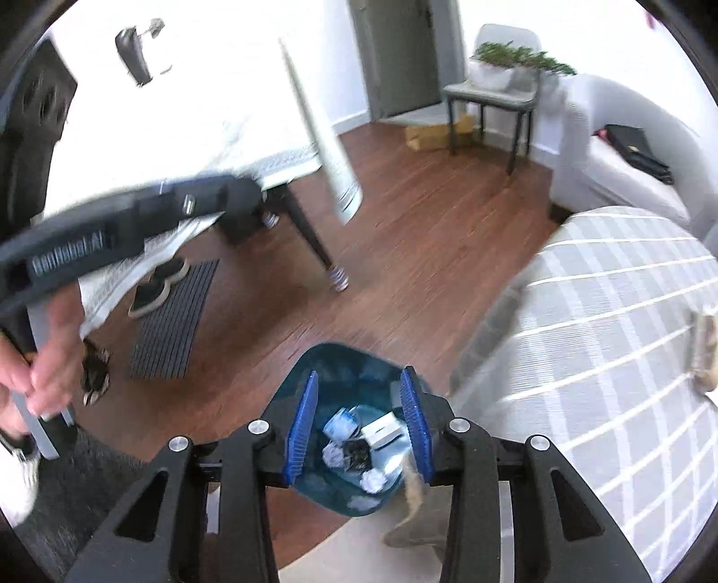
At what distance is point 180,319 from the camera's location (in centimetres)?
92.5

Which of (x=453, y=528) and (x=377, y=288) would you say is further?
(x=377, y=288)

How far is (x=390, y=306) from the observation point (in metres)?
0.797

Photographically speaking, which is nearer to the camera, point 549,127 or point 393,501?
point 393,501

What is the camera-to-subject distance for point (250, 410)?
67.0 centimetres

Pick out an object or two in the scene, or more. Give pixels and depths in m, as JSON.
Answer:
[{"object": "bin", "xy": [332, 358], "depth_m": 0.454}, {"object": "trash", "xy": [359, 444], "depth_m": 0.535}]

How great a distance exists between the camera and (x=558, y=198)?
79.3 centimetres

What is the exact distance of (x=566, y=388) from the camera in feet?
0.348

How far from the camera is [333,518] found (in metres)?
0.474

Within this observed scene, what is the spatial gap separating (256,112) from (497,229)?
0.888m

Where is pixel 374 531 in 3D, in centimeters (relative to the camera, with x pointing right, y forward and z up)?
(3.6, 44.1, -49.4)

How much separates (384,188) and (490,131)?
0.857 m

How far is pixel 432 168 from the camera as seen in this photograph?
125.3 cm

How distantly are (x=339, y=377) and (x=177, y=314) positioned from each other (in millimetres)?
822

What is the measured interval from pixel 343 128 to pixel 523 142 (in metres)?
1.316

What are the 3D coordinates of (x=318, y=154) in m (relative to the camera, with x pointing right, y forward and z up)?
(-0.075, 0.466, 0.280)

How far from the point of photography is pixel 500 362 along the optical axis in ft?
0.438

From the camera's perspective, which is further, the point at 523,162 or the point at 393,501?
the point at 523,162
